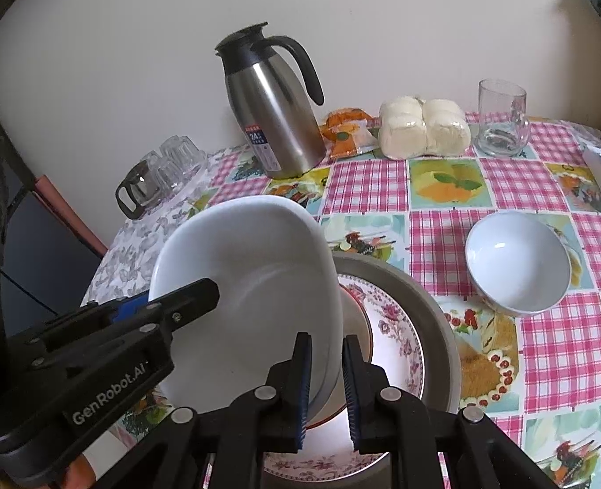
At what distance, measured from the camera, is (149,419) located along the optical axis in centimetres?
26.3

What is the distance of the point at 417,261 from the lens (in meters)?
0.285

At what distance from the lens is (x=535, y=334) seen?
7.12 inches

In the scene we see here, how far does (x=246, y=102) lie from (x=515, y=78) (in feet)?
1.776

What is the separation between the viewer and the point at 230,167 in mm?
599

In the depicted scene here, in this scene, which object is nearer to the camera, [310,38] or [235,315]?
[235,315]

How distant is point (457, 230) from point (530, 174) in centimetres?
18.2

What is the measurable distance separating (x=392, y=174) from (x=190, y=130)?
1.899 feet

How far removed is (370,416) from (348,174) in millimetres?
395

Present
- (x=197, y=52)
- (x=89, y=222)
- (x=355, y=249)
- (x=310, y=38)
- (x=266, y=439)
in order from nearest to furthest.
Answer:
(x=266, y=439) → (x=355, y=249) → (x=310, y=38) → (x=197, y=52) → (x=89, y=222)

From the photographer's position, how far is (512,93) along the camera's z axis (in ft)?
0.932

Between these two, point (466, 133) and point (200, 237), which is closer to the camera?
point (200, 237)

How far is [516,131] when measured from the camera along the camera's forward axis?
0.936 ft

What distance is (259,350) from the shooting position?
152mm

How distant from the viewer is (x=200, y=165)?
664 mm

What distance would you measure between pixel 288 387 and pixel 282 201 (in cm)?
7.7

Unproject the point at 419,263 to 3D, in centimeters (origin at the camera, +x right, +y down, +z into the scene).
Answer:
(13.3, 1.9, 28.3)

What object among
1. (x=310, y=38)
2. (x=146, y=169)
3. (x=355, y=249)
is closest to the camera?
(x=355, y=249)

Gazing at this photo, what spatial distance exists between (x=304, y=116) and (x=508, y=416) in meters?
0.488

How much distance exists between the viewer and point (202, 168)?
65.8 centimetres

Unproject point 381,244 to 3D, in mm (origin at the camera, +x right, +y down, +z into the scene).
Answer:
(98, -1, 320)

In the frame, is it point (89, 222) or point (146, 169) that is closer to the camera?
point (146, 169)

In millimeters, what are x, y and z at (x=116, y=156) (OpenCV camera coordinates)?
(-677, -336, 792)
